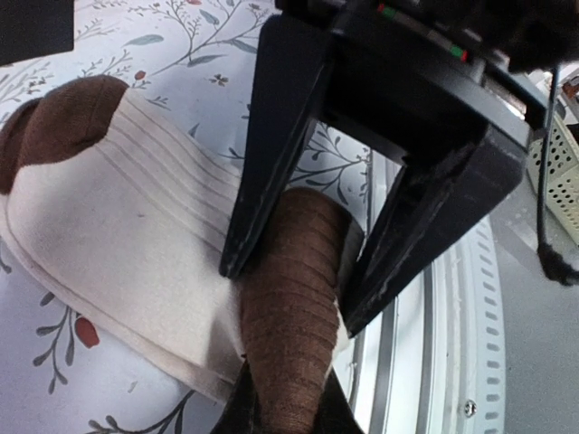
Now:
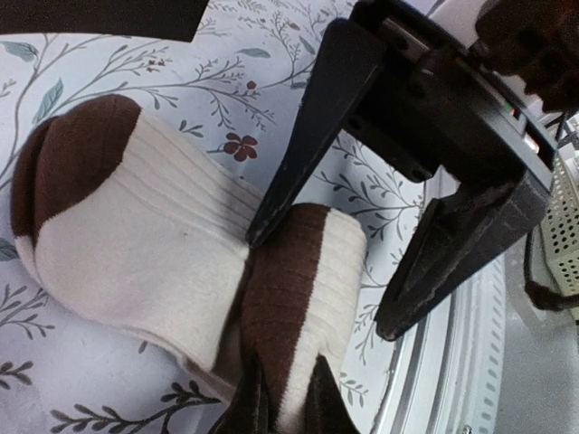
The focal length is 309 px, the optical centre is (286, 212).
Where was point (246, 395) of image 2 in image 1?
on the gripper
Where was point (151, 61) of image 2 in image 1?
[32, 83]
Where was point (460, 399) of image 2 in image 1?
[456, 371]
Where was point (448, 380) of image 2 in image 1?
[435, 354]
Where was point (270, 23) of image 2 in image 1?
[165, 6]
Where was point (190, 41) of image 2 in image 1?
[71, 49]
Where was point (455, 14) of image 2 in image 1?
out of view
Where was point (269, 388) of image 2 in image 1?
on the gripper
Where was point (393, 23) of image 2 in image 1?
moved
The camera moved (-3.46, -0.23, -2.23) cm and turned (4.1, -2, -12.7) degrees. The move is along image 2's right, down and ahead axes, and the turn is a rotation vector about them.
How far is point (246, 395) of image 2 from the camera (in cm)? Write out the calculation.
In image 1: it moves with the camera, so can't triangulate
Depth ≈ 6.6 cm
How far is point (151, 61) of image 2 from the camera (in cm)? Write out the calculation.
In image 1: (32, 83)
Lens distortion: too large to triangulate
Depth ≈ 13.9 cm
